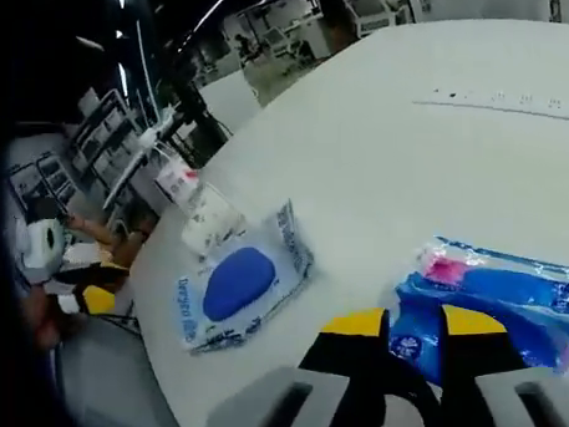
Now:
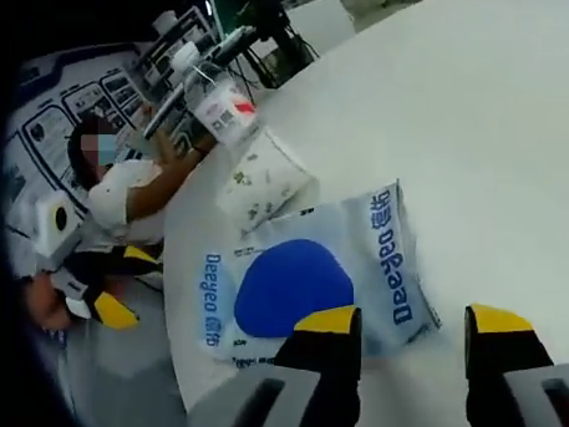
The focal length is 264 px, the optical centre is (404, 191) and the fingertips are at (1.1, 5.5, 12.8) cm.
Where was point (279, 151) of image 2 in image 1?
[220, 197]
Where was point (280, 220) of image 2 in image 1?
[225, 243]
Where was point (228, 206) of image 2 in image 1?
[191, 239]
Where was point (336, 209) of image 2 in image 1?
[259, 227]
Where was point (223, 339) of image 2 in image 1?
[198, 333]
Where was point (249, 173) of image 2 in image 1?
[202, 214]
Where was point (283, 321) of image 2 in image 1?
[235, 302]
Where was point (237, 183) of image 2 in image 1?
[195, 222]
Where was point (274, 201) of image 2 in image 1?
[220, 232]
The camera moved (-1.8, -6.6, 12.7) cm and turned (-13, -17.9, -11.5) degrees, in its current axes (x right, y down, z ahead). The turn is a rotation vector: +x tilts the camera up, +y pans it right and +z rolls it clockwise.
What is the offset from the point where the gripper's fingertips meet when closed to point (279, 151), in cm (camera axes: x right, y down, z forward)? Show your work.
In image 1: (220, 197)
Lens distortion: too large to triangulate
Estimated depth ≈ 20.2 cm
Right of the camera ≈ -10.5 cm
Down from the camera ≈ -3.4 cm
Offset = (right, down, depth) − fingertips = (-10.5, -3.4, 20.2) − (1.1, 5.5, 12.8) = (-11.6, -8.9, 7.4) cm
Would the fingertips close on that exact spot? no
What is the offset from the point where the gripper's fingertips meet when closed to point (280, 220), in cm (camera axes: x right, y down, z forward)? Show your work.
In image 1: (225, 243)
Lens distortion: large, but it has little effect on this depth
With the camera's turn undone = (225, 243) rotated by (13, 17.9, 11.5) degrees = (327, 156)
Shift in y = 156 − 220 = -64 px
Pixels from centre = 156 − 191 = -35 px
Depth = (focal length × move down − pixels from centre × move ahead) / shift = (264 × (-6.6) − (-35) × 12.7) / (-64) = (-1742.4 − (-444.5)) / (-64) = -1297.9 / (-64) = 20.3 cm
Right of the camera ≈ -10.4 cm
Down from the camera ≈ 2.5 cm
Offset = (right, down, depth) − fingertips = (-10.4, 2.5, 20.3) − (1.1, 5.5, 12.8) = (-11.5, -3.0, 7.5) cm
Would the fingertips close on that exact spot? no
